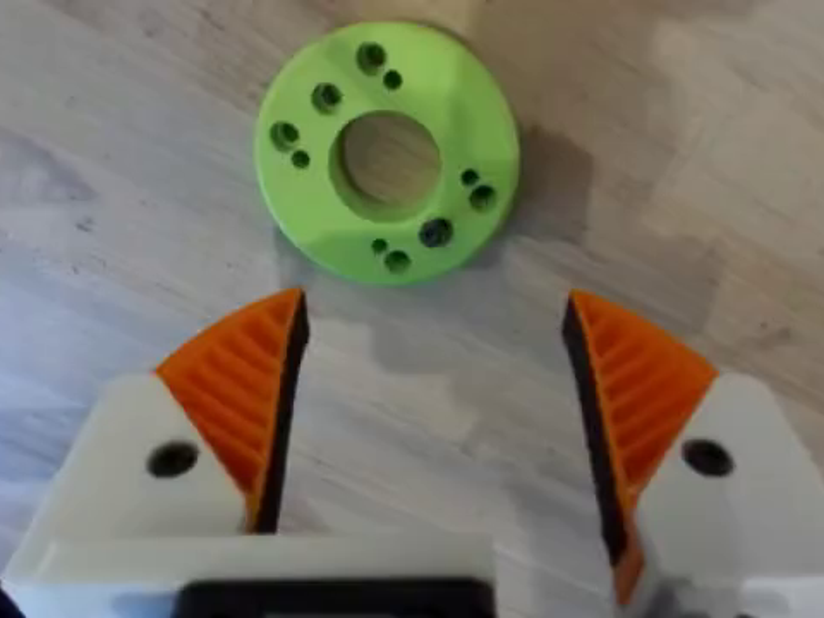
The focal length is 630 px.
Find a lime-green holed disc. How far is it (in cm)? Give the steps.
Location: (380, 67)
Edges: (328, 35), (446, 271)
Apparent size = √((446 − 328)² + (271 − 35)²) = 264 px
Physical size ≈ 8.7 cm
Depth = focal length × physical size / apparent size = 630 × 8.7 / 264 = 20.8 cm
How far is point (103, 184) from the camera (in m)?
0.238
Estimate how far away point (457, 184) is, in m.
0.214
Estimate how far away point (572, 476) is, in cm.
29.5
